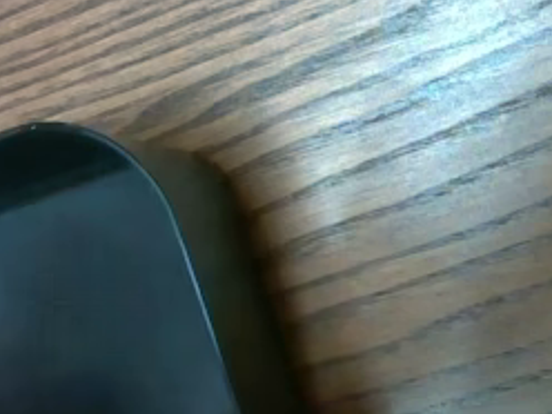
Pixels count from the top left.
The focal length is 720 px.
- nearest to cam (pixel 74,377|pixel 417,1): pixel 417,1
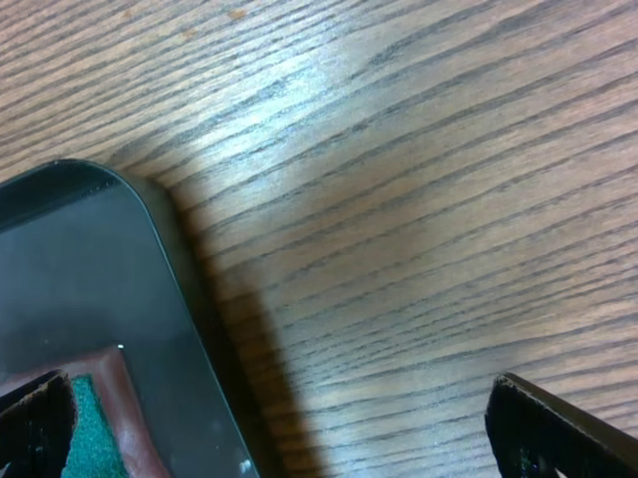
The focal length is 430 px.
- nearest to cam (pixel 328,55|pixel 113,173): pixel 113,173
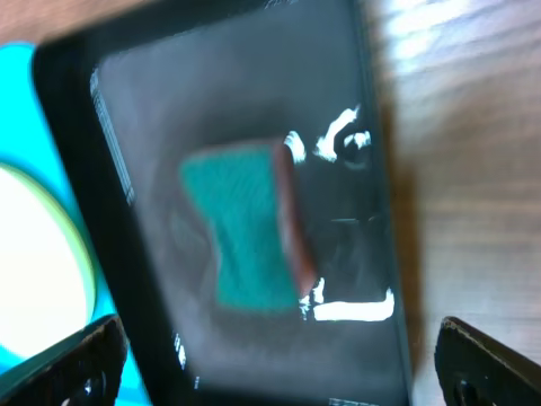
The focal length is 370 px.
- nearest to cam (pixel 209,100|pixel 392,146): pixel 392,146
